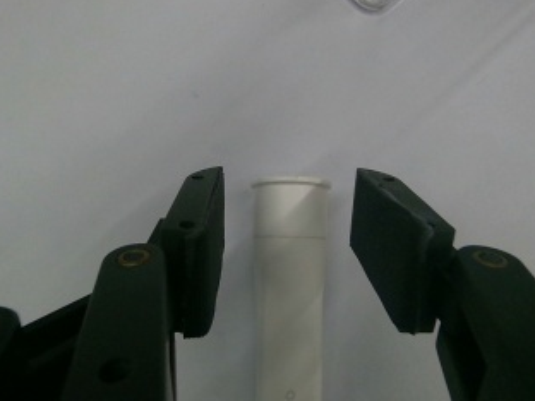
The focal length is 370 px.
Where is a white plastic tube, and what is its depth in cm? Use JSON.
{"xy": [290, 220], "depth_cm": 11.1}
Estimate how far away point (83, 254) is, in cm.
13.6
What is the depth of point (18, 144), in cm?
14.5
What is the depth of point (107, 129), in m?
0.144
